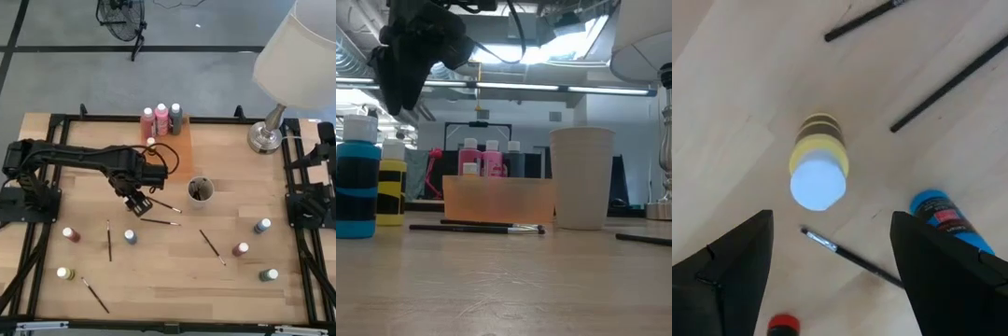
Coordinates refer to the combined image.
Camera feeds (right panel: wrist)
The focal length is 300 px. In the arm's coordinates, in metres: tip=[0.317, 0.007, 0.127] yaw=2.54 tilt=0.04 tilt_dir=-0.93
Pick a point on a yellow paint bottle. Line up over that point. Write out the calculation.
Yellow paint bottle: at (819, 173)
Going straight down, the gripper lands at: (828, 185)
Error right in the picture ≈ -0.005 m
Error up in the picture ≈ 0.007 m
Picture right, in the arm's axes = (cos(yaw), sin(yaw)) = (cos(2.54), sin(2.54)) = (-0.824, 0.566)
Picture up, in the arm's axes = (-sin(yaw), cos(yaw)) = (-0.566, -0.824)
Move = error right × picture right + error up × picture up = -0.005 × (-0.824, 0.566) + 0.007 × (-0.566, -0.824) = (0.000, -0.009) m
Goal = tip + move = (0.317, 0.007) + (0.000, -0.009) = (0.317, -0.002) m
Length of the move = √(0.000² + (-0.009)²) = 0.009 m
Lined up to begin with (within 0.02 m)? 0.009 < 0.02, so yes
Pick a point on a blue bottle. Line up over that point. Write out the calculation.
Blue bottle: at (947, 220)
Going straight down, the gripper lands at: (828, 185)
Error right in the picture ≈ 0.084 m
Error up in the picture ≈ -0.045 m
Picture right, in the arm's axes = (cos(yaw), sin(yaw)) = (cos(2.54), sin(2.54)) = (-0.824, 0.566)
Picture up, in the arm's axes = (-sin(yaw), cos(yaw)) = (-0.566, -0.824)
Move = error right × picture right + error up × picture up = 0.084 × (-0.824, 0.566) + (-0.045) × (-0.566, -0.824) = (-0.044, 0.085) m
Goal = tip + move = (0.317, 0.007) + (-0.044, 0.085) = (0.273, 0.092) m
Length of the move = √((-0.044)² + 0.085²) = 0.096 m
Lined up to begin with (within 0.02 m)? 0.096 ≥ 0.02, so no
